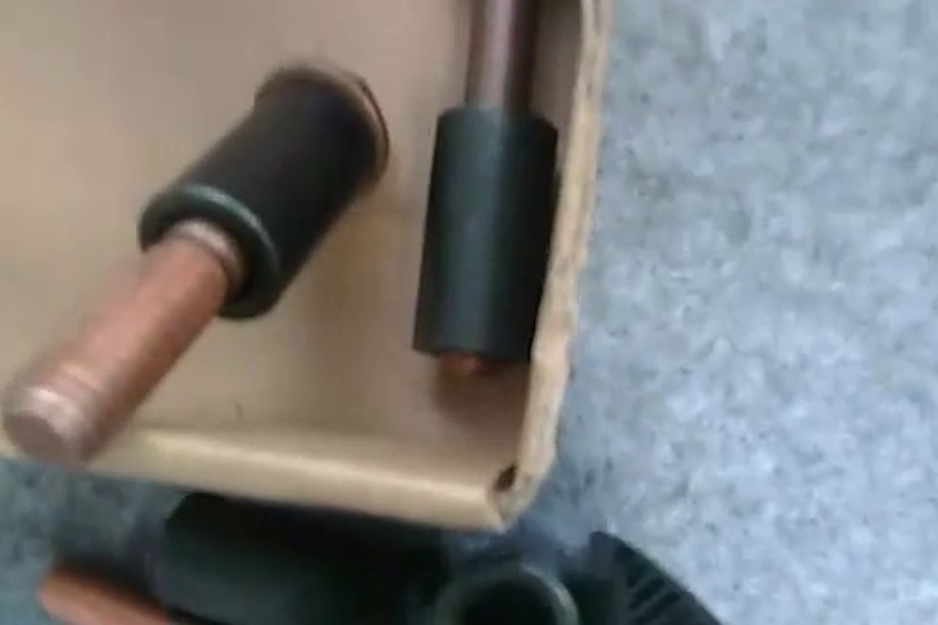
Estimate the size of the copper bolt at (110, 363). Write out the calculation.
Actual span ≈ 3.1 cm
Edges: (22, 449), (232, 244)
Apparent span = √((232 - 22)² + (449 - 244)²) = 293 px
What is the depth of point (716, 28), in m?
0.128
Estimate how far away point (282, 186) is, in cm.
10.1
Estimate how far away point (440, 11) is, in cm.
13.3
